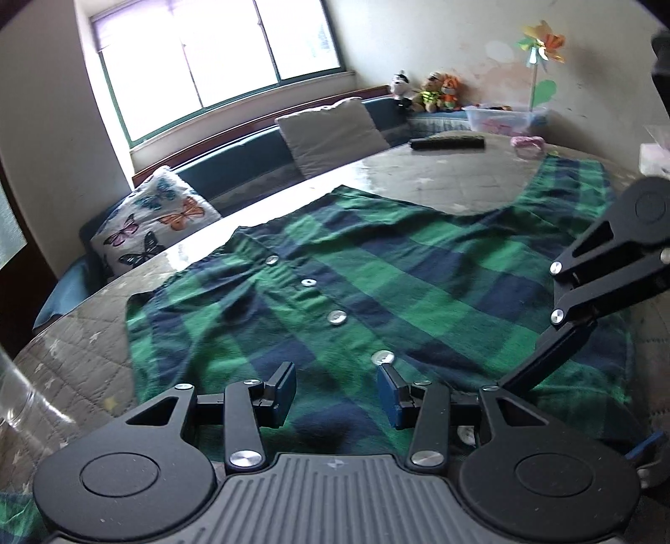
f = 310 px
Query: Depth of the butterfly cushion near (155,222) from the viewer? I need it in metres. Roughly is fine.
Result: Estimated at 1.32 metres.
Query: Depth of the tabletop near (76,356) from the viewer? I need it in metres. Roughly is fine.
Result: Estimated at 0.30 metres.
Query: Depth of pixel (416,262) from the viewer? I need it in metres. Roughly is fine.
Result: Estimated at 0.27 metres.
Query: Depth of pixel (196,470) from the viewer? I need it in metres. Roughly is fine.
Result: Estimated at 0.05 metres.
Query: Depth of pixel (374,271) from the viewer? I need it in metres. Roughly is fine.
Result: Estimated at 0.28 metres.
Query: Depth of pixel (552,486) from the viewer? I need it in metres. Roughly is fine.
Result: Estimated at 0.04 metres.
